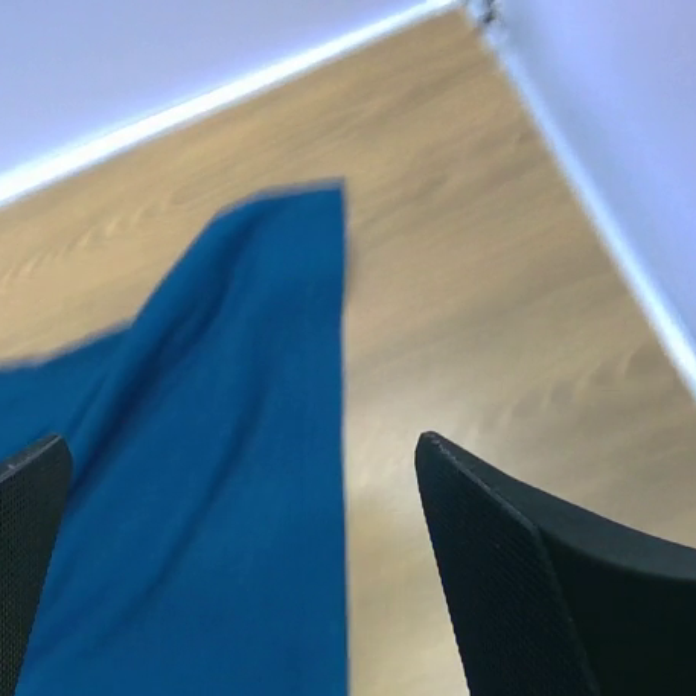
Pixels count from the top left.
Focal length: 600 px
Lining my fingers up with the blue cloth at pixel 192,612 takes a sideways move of 1.5 in left.
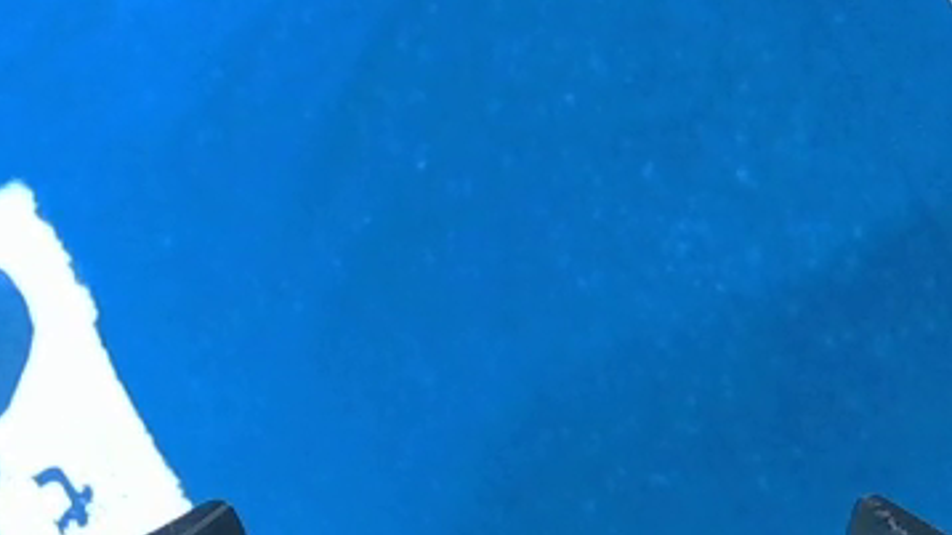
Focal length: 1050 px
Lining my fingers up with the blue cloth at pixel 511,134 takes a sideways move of 0.5 in left.
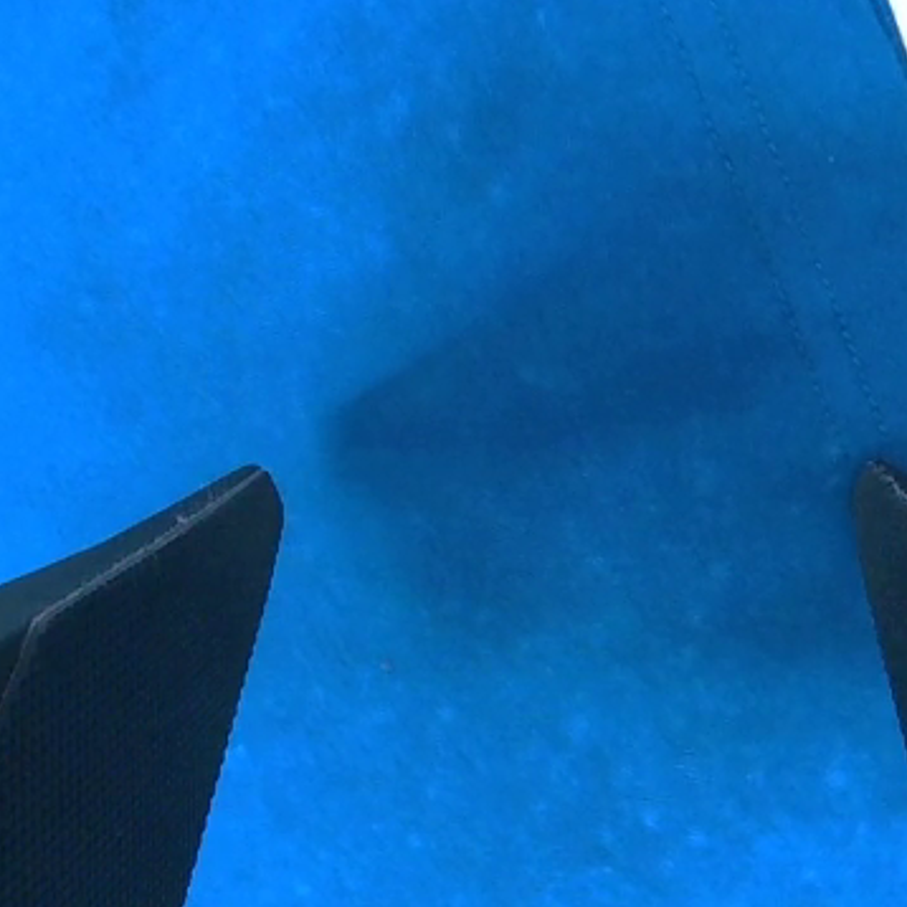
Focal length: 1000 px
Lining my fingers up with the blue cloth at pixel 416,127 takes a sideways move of 0.8 in left.
